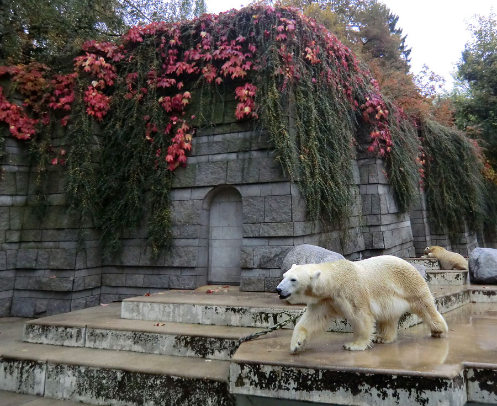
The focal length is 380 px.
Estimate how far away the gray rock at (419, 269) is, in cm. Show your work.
Edges: (412, 263), (425, 278)
Physical size ≈ 28.4 cm
Apparent size = √((425 − 412)² + (278 − 263)²) = 20 px
Depth = focal length × physical size / apparent size = 380 × 28.4 / 20 = 539.6 cm
